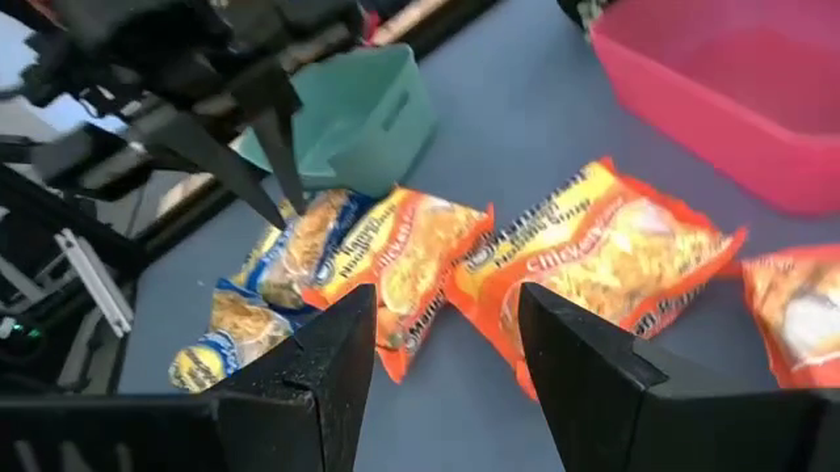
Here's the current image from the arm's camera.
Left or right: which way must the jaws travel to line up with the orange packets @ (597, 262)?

Right

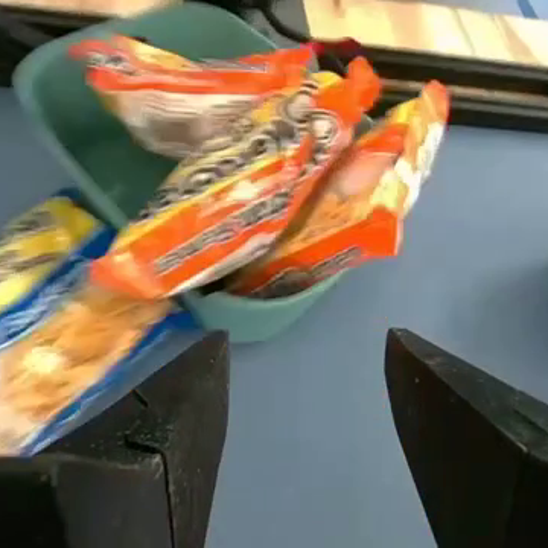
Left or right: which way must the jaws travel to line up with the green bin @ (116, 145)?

Left

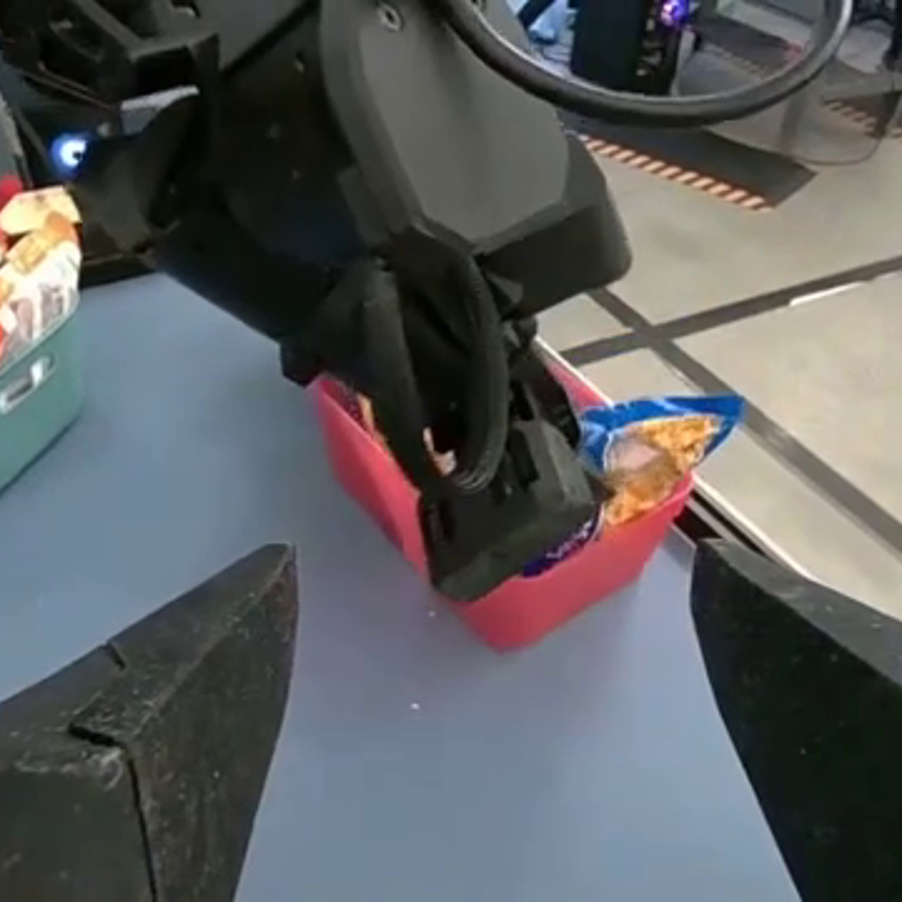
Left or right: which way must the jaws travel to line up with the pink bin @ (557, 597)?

Right

